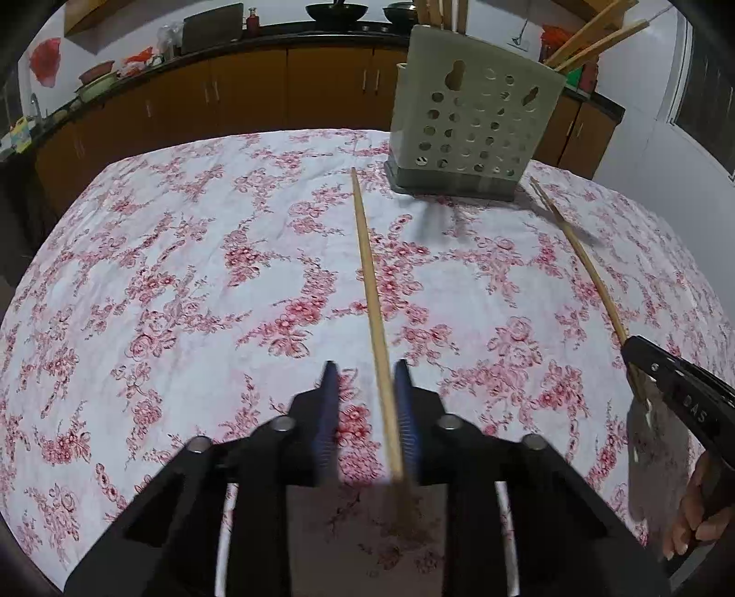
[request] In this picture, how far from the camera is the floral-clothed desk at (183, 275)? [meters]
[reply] 0.158 meters
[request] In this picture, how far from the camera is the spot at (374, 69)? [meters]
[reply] 0.962 meters
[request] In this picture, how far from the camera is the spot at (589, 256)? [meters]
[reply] 0.213 meters
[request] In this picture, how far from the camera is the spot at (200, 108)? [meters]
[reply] 0.988 meters
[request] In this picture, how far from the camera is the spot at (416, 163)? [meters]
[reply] 0.211 meters
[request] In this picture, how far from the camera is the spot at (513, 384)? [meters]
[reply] 0.133 meters
